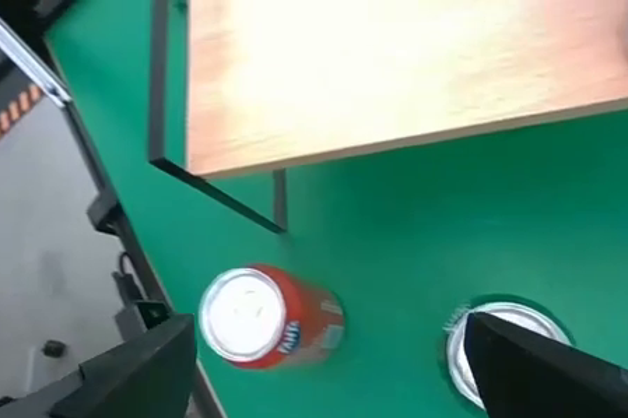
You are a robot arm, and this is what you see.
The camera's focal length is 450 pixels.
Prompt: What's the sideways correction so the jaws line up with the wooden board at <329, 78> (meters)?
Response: 0.013 to the right

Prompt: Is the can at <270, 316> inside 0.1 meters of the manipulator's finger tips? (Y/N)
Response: N.

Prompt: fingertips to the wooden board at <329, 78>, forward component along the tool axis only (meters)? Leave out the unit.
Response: 0.170

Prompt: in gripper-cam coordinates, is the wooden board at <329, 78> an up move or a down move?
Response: up

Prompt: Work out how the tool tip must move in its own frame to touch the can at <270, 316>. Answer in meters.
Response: 0.019 to the left, 0.072 down, 0.139 forward

